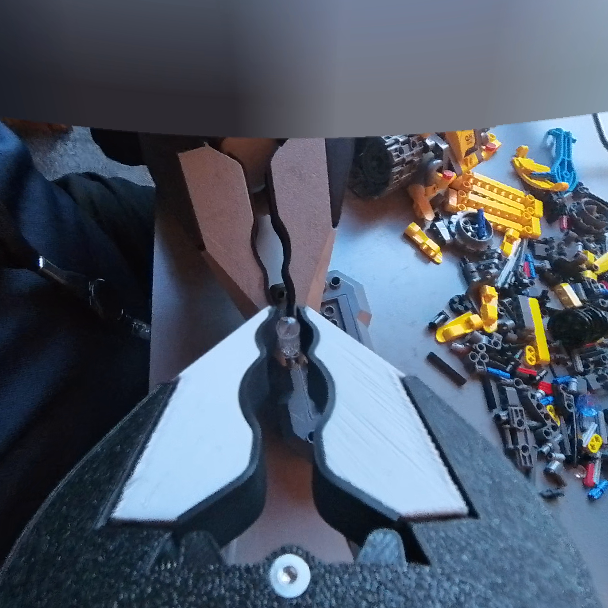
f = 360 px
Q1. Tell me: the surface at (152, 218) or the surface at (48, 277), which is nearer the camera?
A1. The surface at (48, 277)

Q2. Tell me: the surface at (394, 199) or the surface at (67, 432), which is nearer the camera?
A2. The surface at (67, 432)

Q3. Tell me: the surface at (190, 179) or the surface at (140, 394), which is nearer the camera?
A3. The surface at (190, 179)

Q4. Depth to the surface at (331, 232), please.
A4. 17 centimetres

